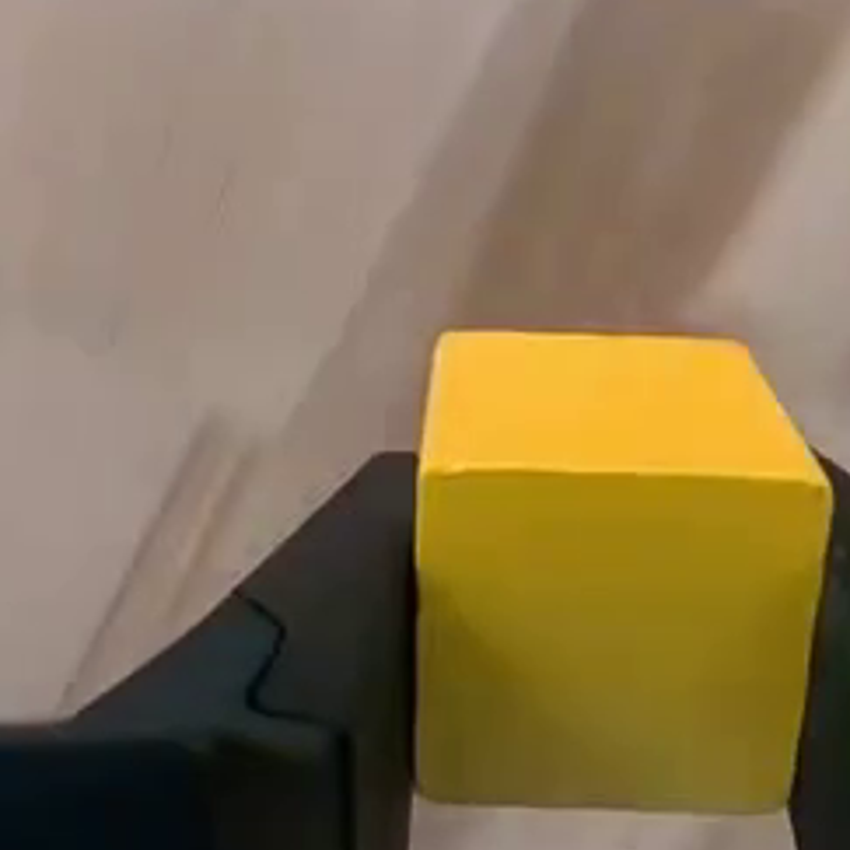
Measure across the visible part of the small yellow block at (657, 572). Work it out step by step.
Real size ≈ 2.9 cm
Opposite edges: (419, 567), (821, 577)
Size in the image = √((821 − 419)² + (577 − 567)²) = 402 px
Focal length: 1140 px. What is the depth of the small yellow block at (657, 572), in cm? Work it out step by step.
Distance from the camera = focal length × real size ÷ size in the image = 1140 × 2.9 ÷ 402 = 8.2 cm
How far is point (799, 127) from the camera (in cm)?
15.4
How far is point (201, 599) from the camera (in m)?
0.168
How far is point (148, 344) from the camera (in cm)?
15.8
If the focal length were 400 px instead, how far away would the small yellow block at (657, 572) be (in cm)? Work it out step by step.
Distance from the camera = focal length × real size ÷ size in the image = 400 × 2.9 ÷ 402 = 2.9 cm
